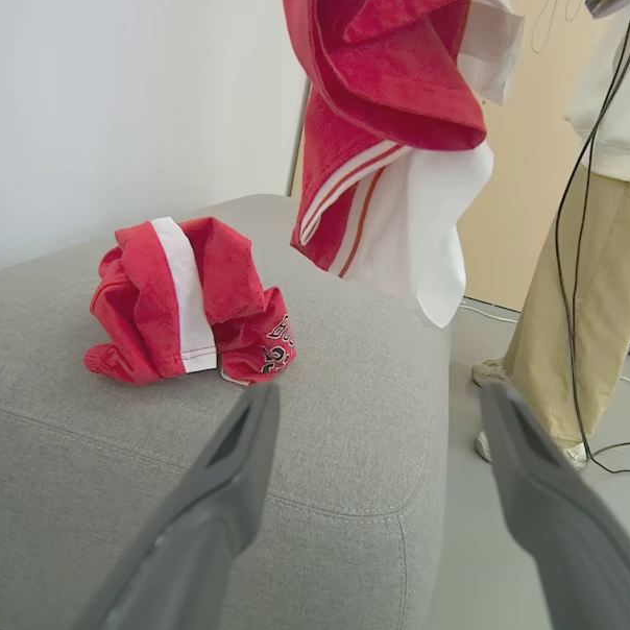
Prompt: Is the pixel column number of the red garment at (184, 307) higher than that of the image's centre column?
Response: no

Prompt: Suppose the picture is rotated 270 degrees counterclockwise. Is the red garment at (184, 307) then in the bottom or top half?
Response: top

